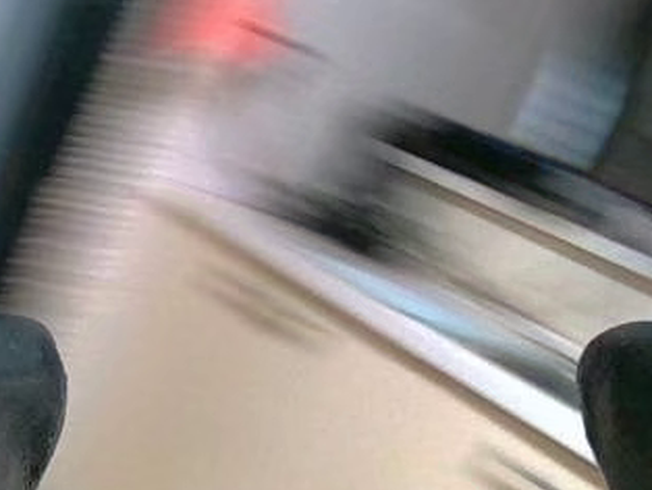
Distance to the point at [449, 387] exceeds distance to the point at [13, 426] by how much in millimeters? Just the number.
860
The point at [501, 410] and the point at [13, 366]: which of them is farther from the lens?
point at [501, 410]
In the actual world, the point at [449, 387] is how far from the point at [13, 426] in millimeters? Just the number.
887
How far does the camera sit from the point at [7, 366] in millimeters? Just the number.
79
Measure the point at [501, 410] to the point at [13, 366], straight line. Give it in millimeters. Just the number.
895
